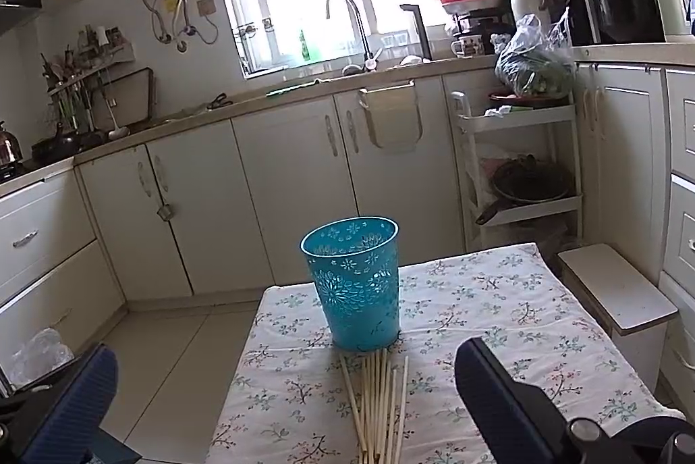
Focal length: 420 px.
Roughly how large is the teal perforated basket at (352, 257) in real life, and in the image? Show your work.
Real size: about 19.1 cm
Edges: (349, 218), (351, 350)
Size in the image = sqrt((351 - 349)^2 + (350 - 218)^2) = 132 px
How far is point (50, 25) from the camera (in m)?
1.880
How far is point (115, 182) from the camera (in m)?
1.591
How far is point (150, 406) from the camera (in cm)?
118.0
